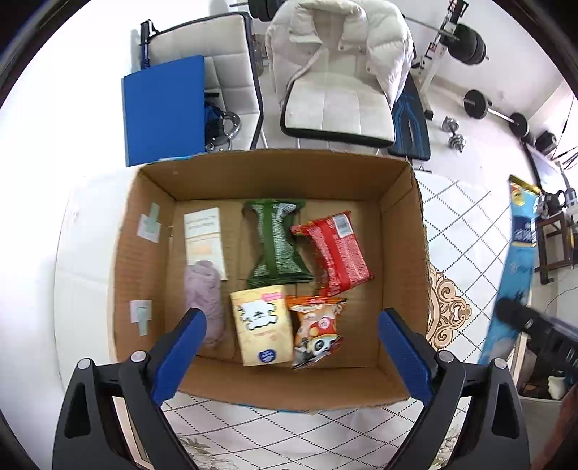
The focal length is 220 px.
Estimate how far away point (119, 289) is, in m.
0.206
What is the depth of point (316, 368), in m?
0.268
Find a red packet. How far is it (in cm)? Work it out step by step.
Location: (333, 249)
Edge pixels: (319, 218), (345, 291)
Size in the image = √((345 − 319)² + (291 − 218)²) = 77 px
Physical size ≈ 9.8 cm
Distance = focal length × physical size / size in the image = 220 × 9.8 / 77 = 28.0 cm
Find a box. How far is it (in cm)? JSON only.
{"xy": [401, 253], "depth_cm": 24.0}
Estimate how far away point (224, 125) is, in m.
0.727
